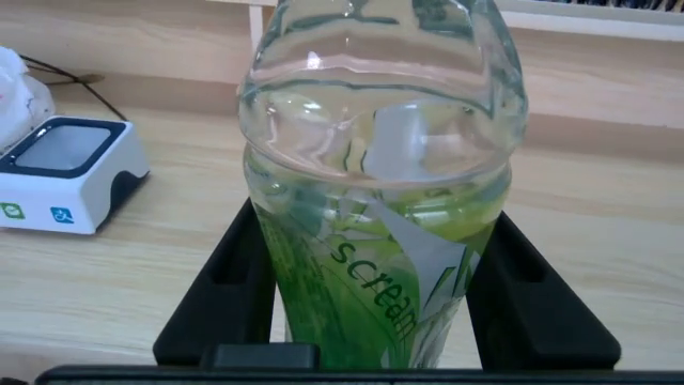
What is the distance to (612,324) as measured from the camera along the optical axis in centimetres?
30.8

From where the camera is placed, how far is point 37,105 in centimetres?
46.6

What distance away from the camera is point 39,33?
0.649 metres

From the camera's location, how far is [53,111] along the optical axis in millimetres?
497

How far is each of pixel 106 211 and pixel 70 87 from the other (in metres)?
0.413

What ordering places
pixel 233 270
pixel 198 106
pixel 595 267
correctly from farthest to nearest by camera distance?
1. pixel 198 106
2. pixel 595 267
3. pixel 233 270

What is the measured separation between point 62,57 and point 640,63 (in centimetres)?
102.5

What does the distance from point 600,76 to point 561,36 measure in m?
0.105

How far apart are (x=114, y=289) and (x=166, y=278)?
4.1 centimetres

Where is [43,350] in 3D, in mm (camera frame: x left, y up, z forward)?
(226, -120, 267)

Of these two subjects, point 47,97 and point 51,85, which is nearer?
point 47,97

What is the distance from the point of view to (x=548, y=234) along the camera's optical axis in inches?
15.29

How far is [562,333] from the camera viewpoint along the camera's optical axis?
69 mm

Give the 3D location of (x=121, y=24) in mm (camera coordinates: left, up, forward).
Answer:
(390, 299, 622)

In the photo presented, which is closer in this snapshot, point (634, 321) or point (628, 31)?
point (634, 321)

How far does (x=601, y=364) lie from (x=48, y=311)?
36.4cm

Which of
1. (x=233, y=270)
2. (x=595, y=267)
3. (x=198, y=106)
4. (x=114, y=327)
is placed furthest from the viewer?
(x=198, y=106)

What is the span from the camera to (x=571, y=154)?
521 millimetres

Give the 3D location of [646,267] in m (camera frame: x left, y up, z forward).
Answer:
(-0.316, -0.078, 0.361)

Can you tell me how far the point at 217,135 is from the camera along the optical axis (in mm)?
509

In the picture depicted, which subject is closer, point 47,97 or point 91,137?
point 91,137

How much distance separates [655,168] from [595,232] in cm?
21.9

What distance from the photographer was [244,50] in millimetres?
626
